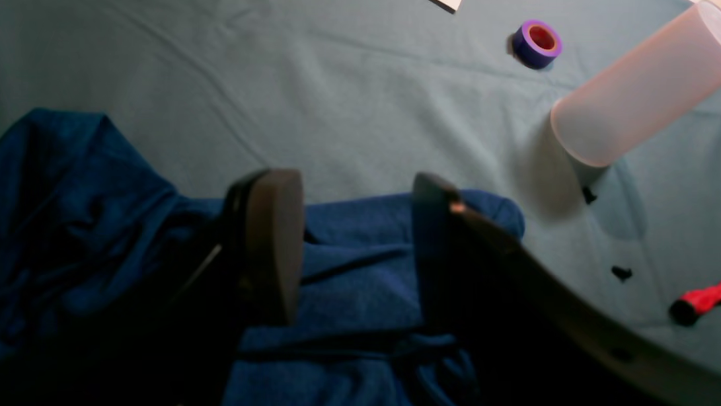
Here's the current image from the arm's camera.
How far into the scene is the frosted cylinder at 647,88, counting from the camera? 296 millimeters
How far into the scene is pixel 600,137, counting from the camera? 337 millimeters
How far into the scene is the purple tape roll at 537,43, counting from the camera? 404 millimeters
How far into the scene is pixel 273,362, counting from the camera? 204 millimeters
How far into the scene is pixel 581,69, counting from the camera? 418 millimeters
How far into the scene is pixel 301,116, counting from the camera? 285 millimeters
